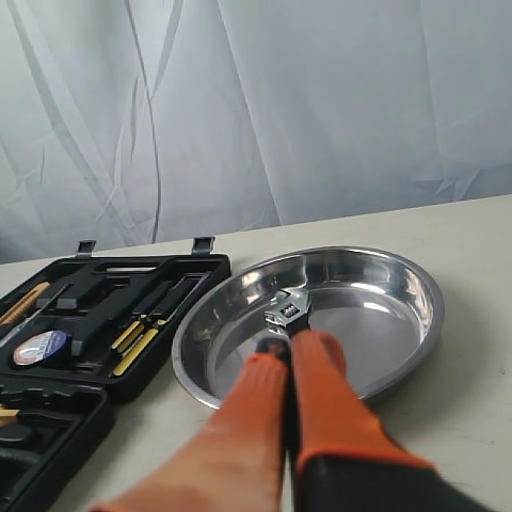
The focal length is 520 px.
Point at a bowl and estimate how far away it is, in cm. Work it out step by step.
Position in the image: (381, 308)
Opposite edges: (177, 332), (443, 317)
Size in pixels = √((443 - 177)² + (332 - 317)²) = 266 px
Real size ≈ 23.5 cm
Depth = focal length · real size / size in pixels = 520 · 23.5 / 266 = 45.9 cm
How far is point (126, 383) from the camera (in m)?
0.465
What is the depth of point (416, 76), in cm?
67.9
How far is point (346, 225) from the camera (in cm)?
69.1
